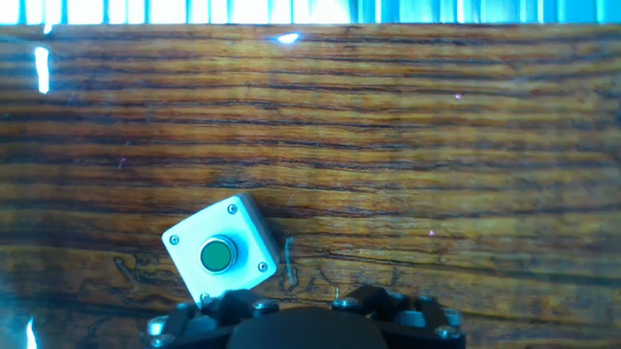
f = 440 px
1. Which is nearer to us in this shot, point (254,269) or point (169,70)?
Point (254,269)
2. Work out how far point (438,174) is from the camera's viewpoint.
0.421m
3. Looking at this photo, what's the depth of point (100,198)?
0.419m
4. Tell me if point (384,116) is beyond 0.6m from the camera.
No
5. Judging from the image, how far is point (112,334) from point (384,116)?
0.333m
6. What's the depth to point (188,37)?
0.420m
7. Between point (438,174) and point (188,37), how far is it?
0.272m
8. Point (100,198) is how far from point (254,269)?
0.178m
